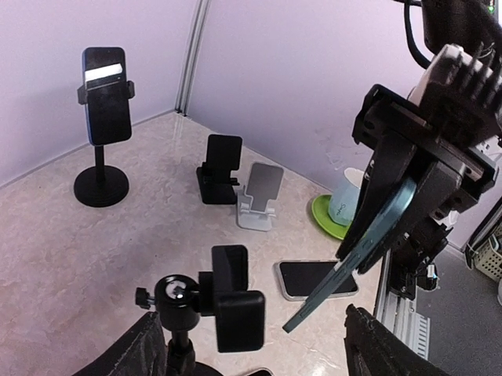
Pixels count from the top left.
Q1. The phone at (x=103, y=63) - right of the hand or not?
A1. Nope

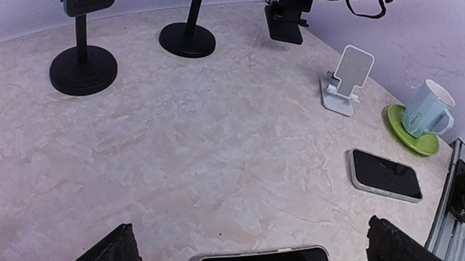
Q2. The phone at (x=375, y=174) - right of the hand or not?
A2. Yep

